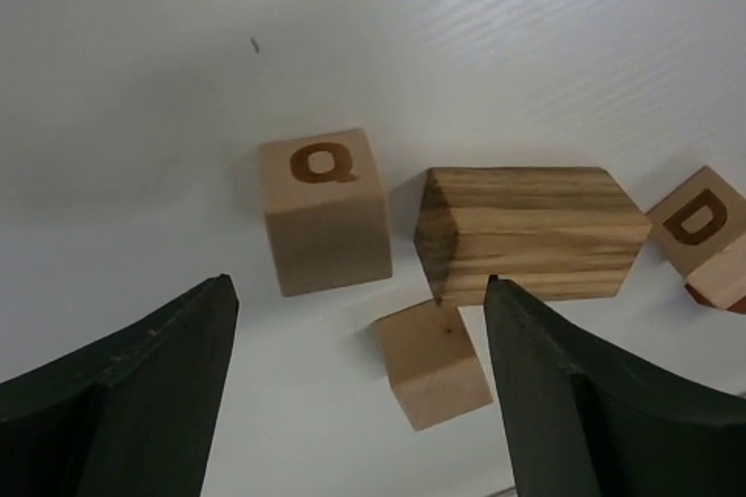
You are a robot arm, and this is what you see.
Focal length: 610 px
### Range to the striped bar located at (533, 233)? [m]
0.164 meters

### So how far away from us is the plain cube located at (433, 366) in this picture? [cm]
19.7 centimeters

